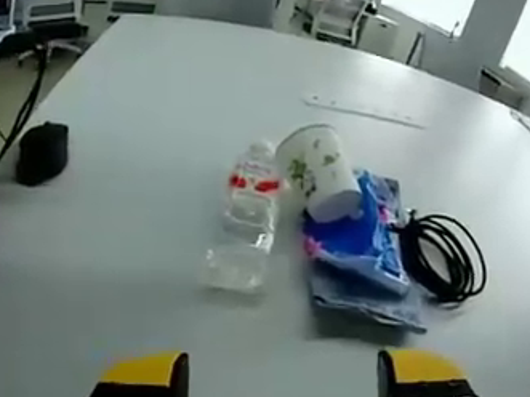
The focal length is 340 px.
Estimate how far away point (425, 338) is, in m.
0.275
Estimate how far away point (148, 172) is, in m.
0.345
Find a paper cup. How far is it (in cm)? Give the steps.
Position in the image: (311, 157)
Edge pixels: (299, 130), (336, 219)
Size in the image = √((336 − 299)² + (219 − 130)²) = 96 px
Actual size ≈ 9.3 cm
Distance = focal length × actual size ÷ size in the image = 340 × 9.3 ÷ 96 = 32.9 cm
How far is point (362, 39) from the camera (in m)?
3.265
